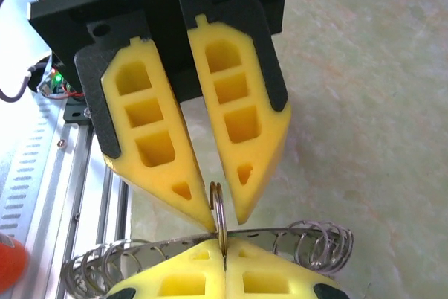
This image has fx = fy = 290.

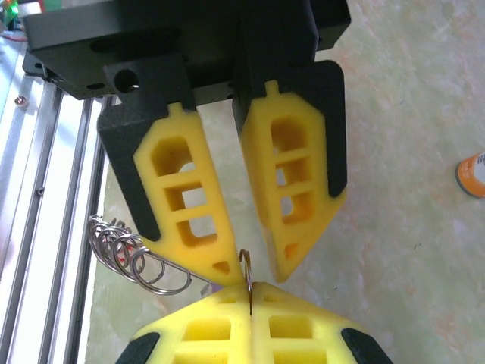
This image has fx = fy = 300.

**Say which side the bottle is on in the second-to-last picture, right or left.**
Left

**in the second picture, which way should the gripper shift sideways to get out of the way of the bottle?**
Left

